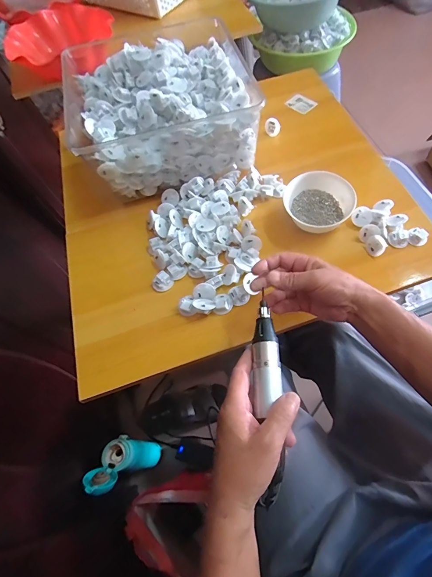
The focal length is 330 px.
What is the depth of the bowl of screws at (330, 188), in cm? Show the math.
Opposite edges: (282, 201), (357, 201)
True span ≈ 12.9 cm
Span in the image = 357 - 282 = 75 px
Depth = focal length * true span / span in the image = 330 * 12.9 / 75 = 56.8 cm
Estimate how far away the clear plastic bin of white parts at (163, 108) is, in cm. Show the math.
Opposite edges: (65, 141), (265, 97)
True span ≈ 38.8 cm
Span in the image = sqrt((265 - 65)^2 + (141 - 97)^2) = 205 px
Depth = focal length * true span / span in the image = 330 * 38.8 / 205 = 62.5 cm
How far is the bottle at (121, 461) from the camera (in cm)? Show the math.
Opposite edges: (83, 487), (160, 445)
True span ≈ 20.1 cm
Span in the image = sqrt((160 - 83)^2 + (487 - 445)^2) = 88 px
Depth = focal length * true span / span in the image = 330 * 20.1 / 88 = 75.4 cm
